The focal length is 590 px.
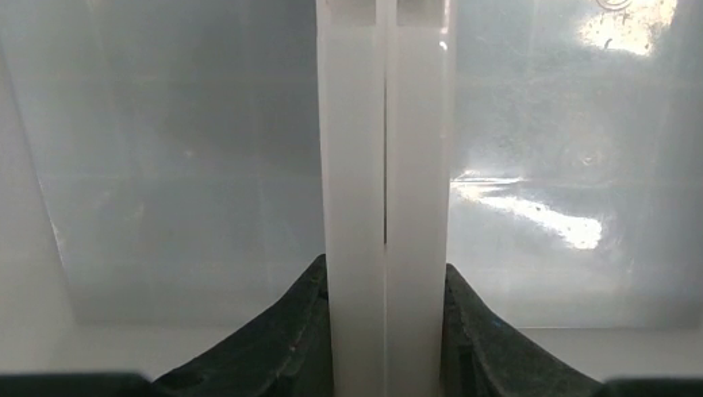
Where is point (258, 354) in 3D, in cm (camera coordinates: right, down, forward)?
(-1.4, 2.3, 8.8)

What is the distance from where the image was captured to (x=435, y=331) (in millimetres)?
104

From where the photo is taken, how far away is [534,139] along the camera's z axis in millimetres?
170

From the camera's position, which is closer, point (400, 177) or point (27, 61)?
point (400, 177)

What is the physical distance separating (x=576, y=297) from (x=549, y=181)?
0.048 meters

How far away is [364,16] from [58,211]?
152 mm

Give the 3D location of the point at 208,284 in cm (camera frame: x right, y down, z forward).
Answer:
(-4.9, 3.0, 20.6)

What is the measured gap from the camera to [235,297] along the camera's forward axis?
0.208m

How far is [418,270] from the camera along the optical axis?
0.099 meters

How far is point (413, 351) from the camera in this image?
10.6cm

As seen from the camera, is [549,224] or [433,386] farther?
[549,224]

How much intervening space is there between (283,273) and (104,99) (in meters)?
0.077

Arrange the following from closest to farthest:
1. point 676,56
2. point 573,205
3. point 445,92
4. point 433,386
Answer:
point 445,92
point 433,386
point 676,56
point 573,205

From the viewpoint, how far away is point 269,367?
8.3cm

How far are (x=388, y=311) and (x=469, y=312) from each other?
0.049 feet

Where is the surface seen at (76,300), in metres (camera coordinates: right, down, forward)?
(-0.096, 0.036, 0.211)

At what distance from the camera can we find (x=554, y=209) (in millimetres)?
182

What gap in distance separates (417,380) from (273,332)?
0.030m

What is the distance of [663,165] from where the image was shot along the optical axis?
17.1 centimetres

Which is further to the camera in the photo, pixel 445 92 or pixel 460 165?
pixel 460 165

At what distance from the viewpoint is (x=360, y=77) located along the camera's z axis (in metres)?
0.084

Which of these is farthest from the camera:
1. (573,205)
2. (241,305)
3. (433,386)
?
(241,305)

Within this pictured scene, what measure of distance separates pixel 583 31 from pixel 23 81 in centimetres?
15.9
